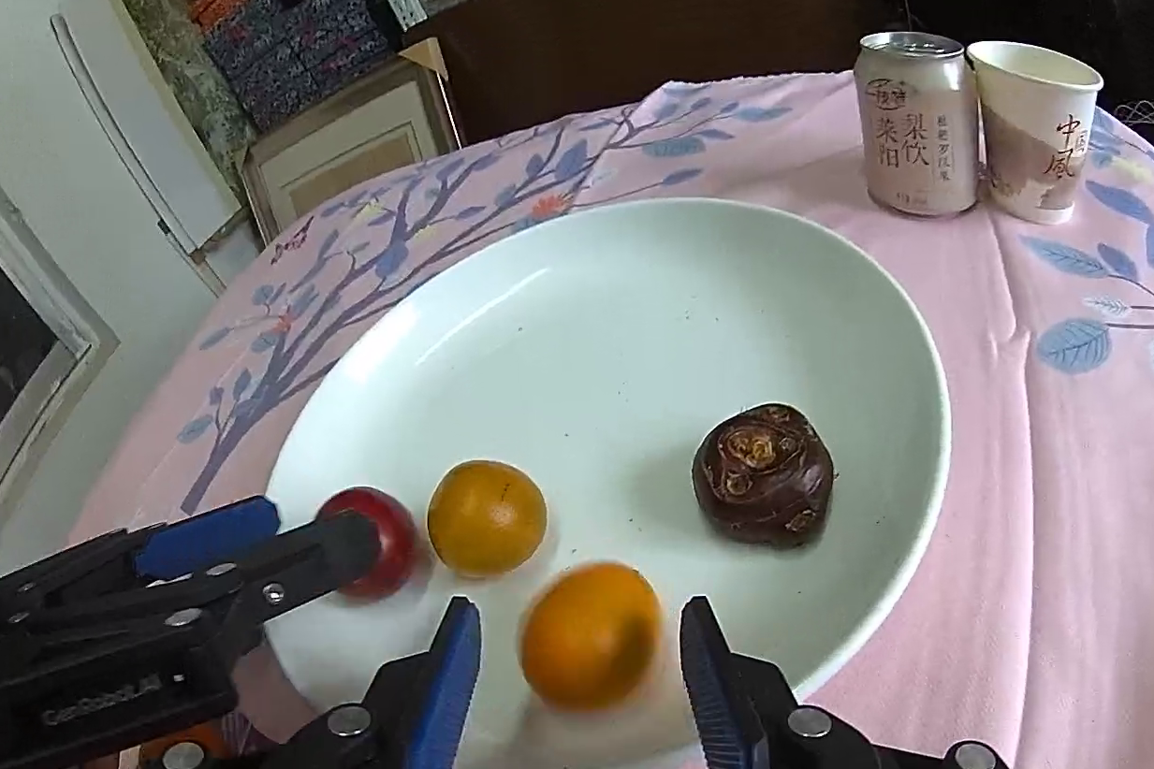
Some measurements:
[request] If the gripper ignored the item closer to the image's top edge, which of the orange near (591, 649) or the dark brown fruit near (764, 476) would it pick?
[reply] the orange
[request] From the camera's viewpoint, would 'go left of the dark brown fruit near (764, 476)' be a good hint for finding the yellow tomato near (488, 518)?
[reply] yes
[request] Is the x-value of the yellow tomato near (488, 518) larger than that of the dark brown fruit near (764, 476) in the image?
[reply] no
